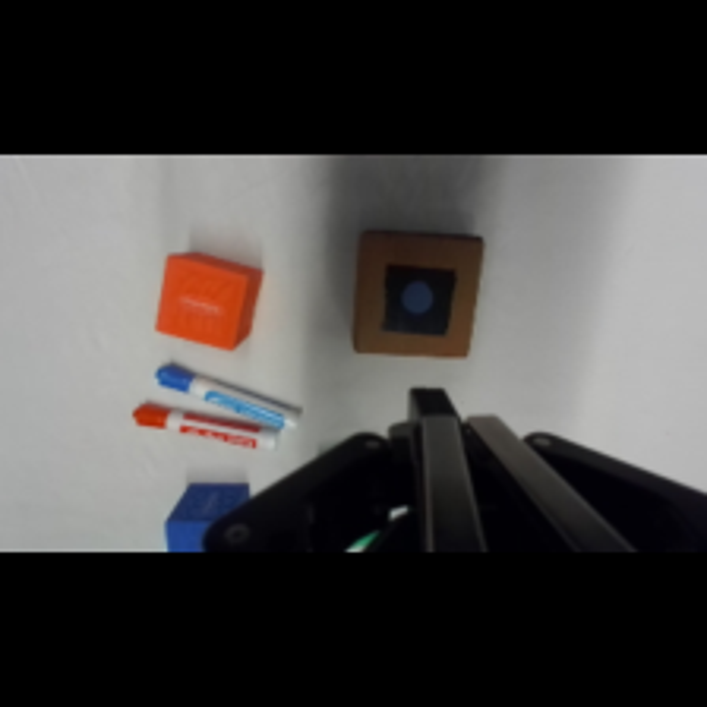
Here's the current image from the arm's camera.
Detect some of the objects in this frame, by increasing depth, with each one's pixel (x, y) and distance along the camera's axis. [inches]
orange cube: [209, 301], 10.5 in
brown wooden block: [415, 291], 11.0 in
blue marker: [231, 399], 12.8 in
red marker: [238, 433], 13.2 in
blue cube: [203, 503], 13.3 in

